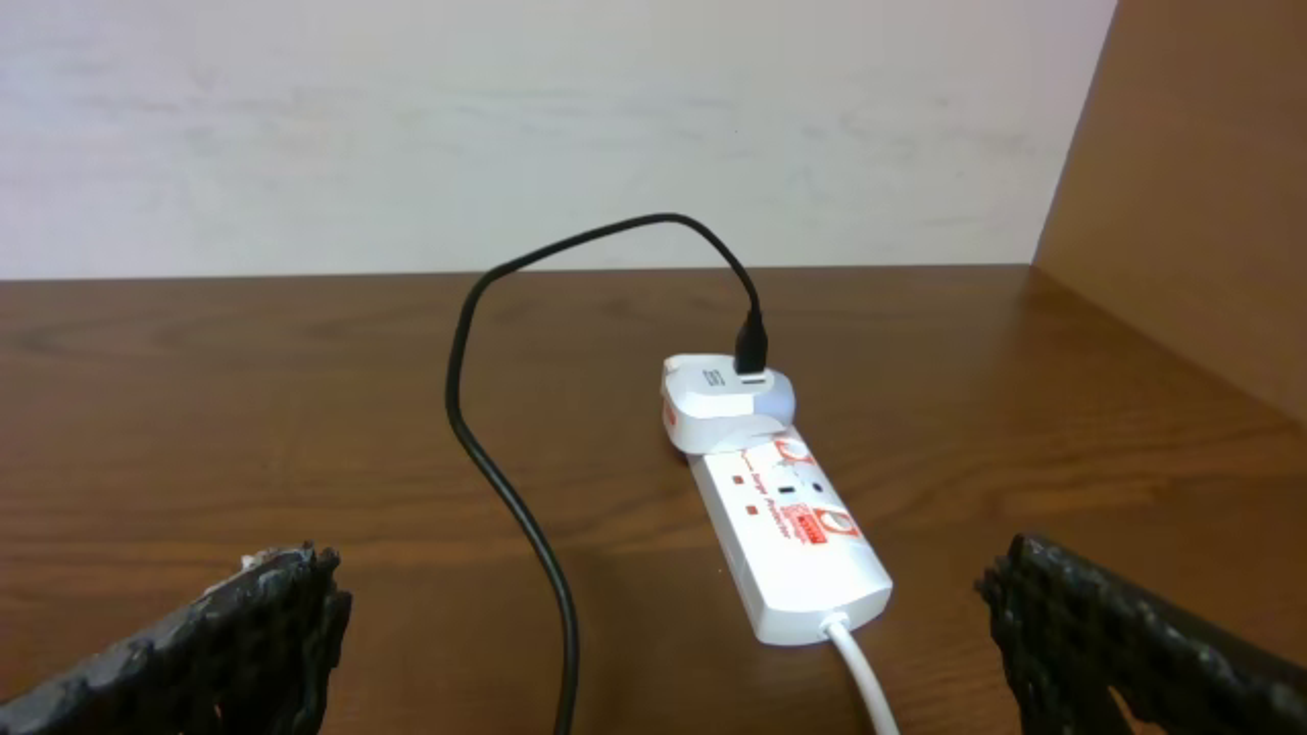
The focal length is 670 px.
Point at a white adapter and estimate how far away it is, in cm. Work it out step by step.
Position in the image: (728, 409)
Edge pixels: (664, 405), (793, 405)
Apparent size = 793 - 664 = 129 px
True size ~ 6.9 cm
Distance = focal length * true size / apparent size = 670 * 6.9 / 129 = 35.8 cm
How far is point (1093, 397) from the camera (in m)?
0.482
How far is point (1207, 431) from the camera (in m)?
0.451
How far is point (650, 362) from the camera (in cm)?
48.7
